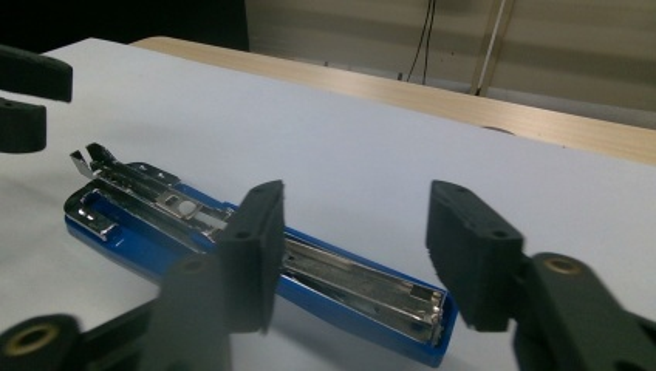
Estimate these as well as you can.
1. For this image, determine the depth of the stapler at (169, 209).
16.3 cm
2. Camera-wise, the spot at (585, 22) or the spot at (41, 82), which is closer?
The spot at (41, 82)
3. Measure the straight-line distance from the spot at (41, 82) to the stapler at (169, 209).
11.4 cm
4. Check which of the spot at (401, 258) and the spot at (296, 149) is farther from the camera.
The spot at (296, 149)
5. Calculate the distance from the spot at (416, 144) to the spot at (296, 149).
9.1 cm
6. Let me know how far beyond the spot at (36, 254) the spot at (214, 28) sits along the viewing direction.
89.4 cm
